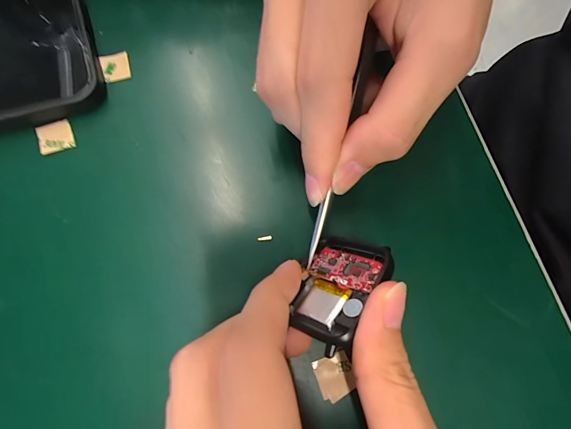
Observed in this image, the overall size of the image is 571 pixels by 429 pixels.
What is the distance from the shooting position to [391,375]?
100 mm

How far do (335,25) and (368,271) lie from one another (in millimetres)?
88

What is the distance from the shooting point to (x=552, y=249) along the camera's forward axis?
0.824ft

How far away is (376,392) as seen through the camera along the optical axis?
0.099 m

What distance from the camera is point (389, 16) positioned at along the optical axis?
11.9cm

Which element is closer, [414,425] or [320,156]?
[414,425]

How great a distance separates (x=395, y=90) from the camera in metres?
0.119

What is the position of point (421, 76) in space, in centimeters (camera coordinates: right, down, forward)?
(4.8, -4.9, 11.5)

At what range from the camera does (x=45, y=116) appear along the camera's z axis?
157 mm

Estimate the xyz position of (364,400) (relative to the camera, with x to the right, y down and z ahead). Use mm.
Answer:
(24, 57, 100)

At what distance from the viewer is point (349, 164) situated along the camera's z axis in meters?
0.130

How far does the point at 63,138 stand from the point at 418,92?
0.161 metres

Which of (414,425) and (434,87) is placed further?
(434,87)

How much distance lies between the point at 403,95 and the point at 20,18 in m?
0.222

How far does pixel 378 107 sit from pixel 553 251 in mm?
225

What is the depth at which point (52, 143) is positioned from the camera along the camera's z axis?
0.516ft

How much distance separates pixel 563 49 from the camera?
0.955 feet

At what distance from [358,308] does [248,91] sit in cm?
18.0

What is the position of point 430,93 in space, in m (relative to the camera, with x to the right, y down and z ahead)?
(0.052, -0.044, 0.117)
